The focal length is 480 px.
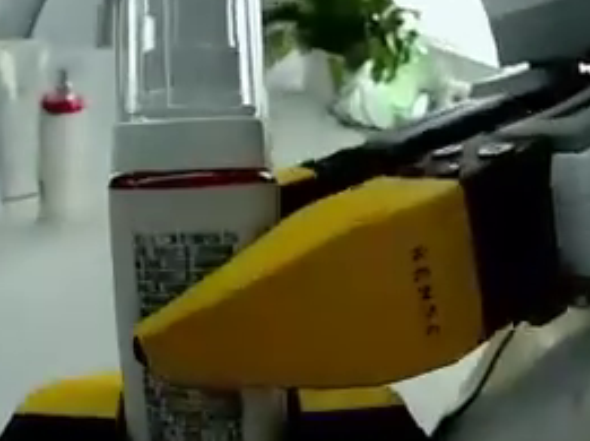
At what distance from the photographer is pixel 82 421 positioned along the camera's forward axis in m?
0.08

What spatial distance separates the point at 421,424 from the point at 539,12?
0.31 metres

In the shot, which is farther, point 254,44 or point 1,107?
point 1,107

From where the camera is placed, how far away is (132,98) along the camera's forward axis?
0.08 meters

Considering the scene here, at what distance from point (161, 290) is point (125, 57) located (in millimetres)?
41

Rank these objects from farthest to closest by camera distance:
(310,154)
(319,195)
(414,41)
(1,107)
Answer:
(414,41)
(310,154)
(1,107)
(319,195)

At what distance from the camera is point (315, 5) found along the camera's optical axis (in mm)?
1037

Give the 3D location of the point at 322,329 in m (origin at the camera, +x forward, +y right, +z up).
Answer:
(0.061, 0.004, -0.014)

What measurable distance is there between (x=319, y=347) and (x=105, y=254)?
1.320 ft

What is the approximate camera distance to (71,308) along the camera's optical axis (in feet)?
1.15

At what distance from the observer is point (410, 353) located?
6.2cm

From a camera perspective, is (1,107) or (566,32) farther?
(1,107)

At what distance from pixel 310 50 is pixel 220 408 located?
3.613ft

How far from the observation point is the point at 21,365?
0.28m

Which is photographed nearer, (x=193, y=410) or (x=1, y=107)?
(x=193, y=410)

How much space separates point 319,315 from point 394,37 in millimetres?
1112

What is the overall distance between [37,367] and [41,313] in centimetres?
5.9

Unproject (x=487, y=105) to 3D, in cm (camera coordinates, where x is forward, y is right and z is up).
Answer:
(12.3, 5.4, 3.0)

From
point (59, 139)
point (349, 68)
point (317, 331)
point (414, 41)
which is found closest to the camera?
point (317, 331)

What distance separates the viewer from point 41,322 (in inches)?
12.78

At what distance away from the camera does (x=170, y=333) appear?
0.205ft

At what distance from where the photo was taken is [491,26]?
0.459 ft

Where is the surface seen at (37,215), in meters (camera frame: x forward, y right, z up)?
(0.436, -0.258, -0.001)
